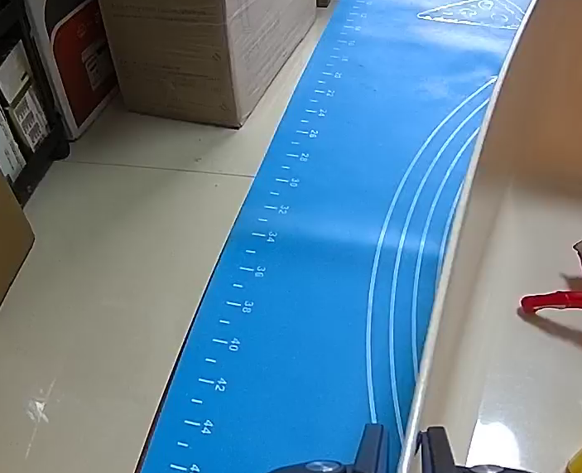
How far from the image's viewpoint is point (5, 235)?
0.852 m

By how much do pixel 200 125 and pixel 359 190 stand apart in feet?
2.637

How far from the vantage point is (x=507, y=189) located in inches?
11.57

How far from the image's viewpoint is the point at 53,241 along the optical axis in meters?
0.938

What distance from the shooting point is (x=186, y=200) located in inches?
38.24

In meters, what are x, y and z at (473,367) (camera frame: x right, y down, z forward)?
(0.074, 0.054, 0.242)

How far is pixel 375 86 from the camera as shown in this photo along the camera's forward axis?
38.3 centimetres

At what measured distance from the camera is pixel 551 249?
0.279 meters

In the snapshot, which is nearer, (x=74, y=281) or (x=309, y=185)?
(x=309, y=185)

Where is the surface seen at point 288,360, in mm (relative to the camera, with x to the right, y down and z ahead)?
(-2, 53, 261)

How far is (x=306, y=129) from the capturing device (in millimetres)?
359

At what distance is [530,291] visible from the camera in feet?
0.871

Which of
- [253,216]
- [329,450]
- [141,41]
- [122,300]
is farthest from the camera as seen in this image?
[141,41]

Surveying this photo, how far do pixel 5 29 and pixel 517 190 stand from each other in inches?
32.65

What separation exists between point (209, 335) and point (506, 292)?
0.135 meters

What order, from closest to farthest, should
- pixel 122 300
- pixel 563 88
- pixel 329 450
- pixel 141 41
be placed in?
1. pixel 329 450
2. pixel 563 88
3. pixel 122 300
4. pixel 141 41

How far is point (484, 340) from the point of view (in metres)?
0.250

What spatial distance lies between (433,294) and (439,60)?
193 millimetres

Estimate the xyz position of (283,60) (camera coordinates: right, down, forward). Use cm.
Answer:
(-2.2, -33.6, 115.1)

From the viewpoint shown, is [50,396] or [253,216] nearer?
[253,216]

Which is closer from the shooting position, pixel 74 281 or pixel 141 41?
pixel 74 281

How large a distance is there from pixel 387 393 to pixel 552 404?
0.069 metres

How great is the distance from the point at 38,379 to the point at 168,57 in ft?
1.792
